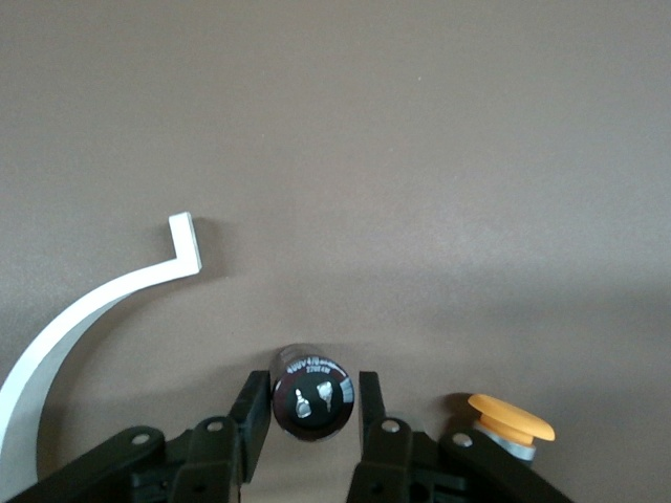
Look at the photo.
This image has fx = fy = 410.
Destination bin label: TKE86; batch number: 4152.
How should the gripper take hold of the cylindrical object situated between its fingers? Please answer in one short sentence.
Close both fingers gently and evenly on its sides.
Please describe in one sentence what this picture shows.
The picture shows two black gripper fingers on either side of a small dark cylinder with printed markings, with a curved white piece to the left and an orange-capped object to the right, all against a plain greyish-brown surface.
Based on this photo, what's the distance between pixel (170, 475) and the dark capacitor at (314, 398) (centimeters)? Roughly is fine.
Somewhere around 5cm.
Tell me the distance between the camera and the dark capacitor at (314, 398). [centimeters] Roughly is fine.
Somewhere near 14cm.
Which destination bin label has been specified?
The label is TKE86.
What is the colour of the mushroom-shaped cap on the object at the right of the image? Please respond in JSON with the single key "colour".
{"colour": "yellow-orange"}
